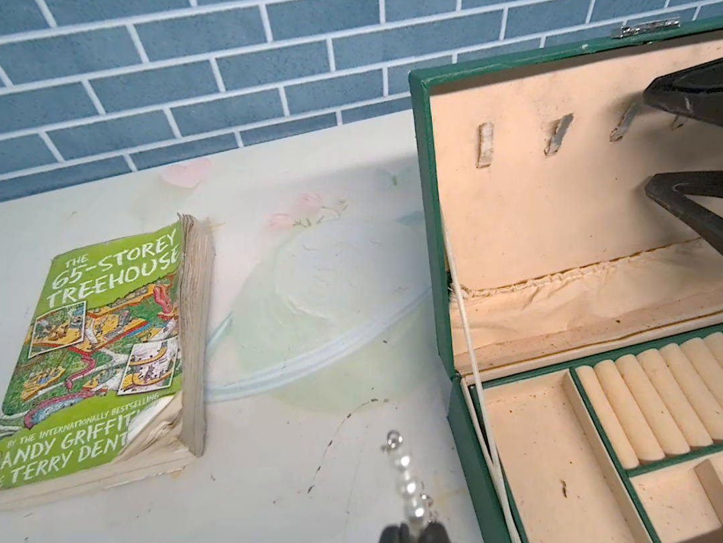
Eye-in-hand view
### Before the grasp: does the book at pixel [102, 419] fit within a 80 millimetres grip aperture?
No.

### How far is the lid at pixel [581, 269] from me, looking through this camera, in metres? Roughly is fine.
0.28 metres.

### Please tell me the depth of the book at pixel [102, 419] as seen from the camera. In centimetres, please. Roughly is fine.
29 centimetres.

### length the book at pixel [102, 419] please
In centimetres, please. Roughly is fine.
19 centimetres.

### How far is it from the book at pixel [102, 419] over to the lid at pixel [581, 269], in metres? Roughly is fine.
0.32 metres.

